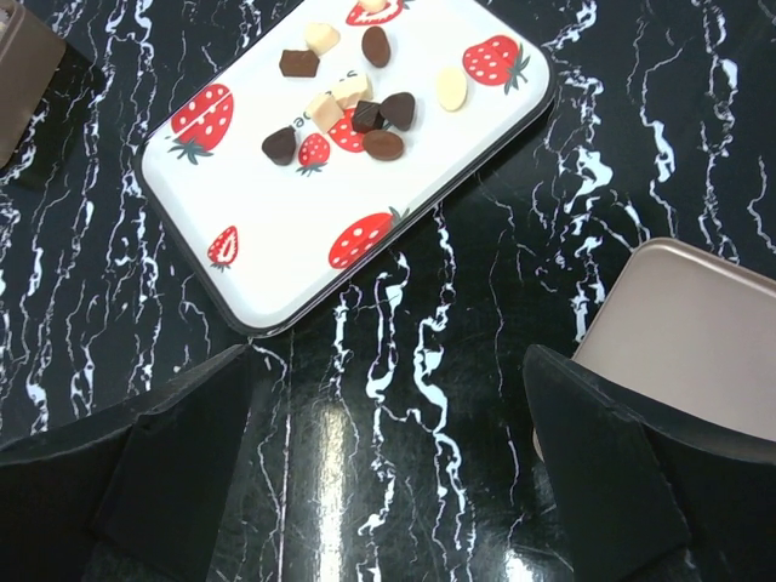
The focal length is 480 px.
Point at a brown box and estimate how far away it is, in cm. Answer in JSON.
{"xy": [30, 47], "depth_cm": 52.9}
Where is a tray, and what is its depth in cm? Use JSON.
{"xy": [262, 227], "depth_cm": 43.5}
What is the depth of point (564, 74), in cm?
40.4
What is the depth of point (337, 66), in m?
0.46
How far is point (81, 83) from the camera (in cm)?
54.5
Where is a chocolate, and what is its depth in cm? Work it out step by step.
Location: (297, 63)
Opposite edges: (280, 63), (318, 63)
Apparent size = 318 − 280 = 38 px
Real size ≈ 3.7 cm
Depth = focal length × real size ÷ apparent size = 480 × 3.7 ÷ 38 = 46.7 cm
